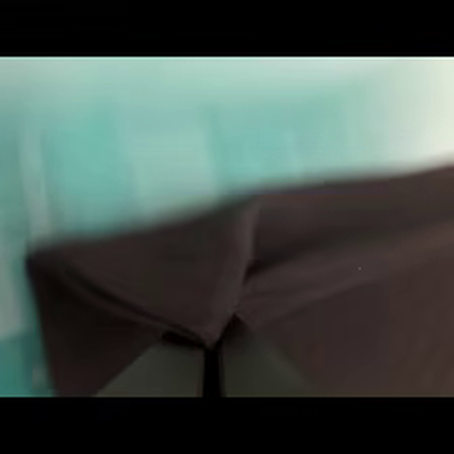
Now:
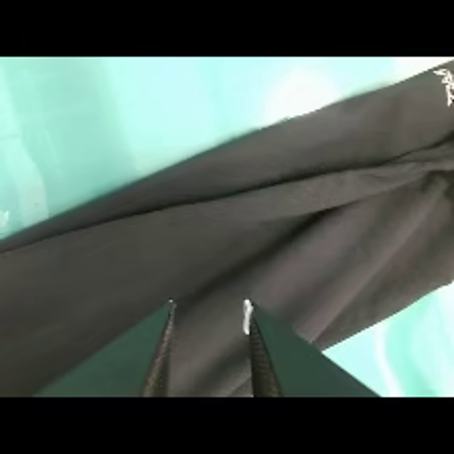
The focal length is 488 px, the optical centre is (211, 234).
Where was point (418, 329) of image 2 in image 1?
out of view
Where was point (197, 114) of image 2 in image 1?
out of view
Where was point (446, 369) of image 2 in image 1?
out of view
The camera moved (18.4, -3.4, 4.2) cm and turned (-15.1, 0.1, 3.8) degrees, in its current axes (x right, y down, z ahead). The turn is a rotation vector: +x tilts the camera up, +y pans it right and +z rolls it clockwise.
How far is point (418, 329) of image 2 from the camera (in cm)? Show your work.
Match in image 1: out of view, so can't triangulate
Depth by eye ≈ 40.1 cm
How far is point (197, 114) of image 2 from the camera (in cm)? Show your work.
Match in image 1: out of view, so can't triangulate
Depth by eye ≈ 29.8 cm
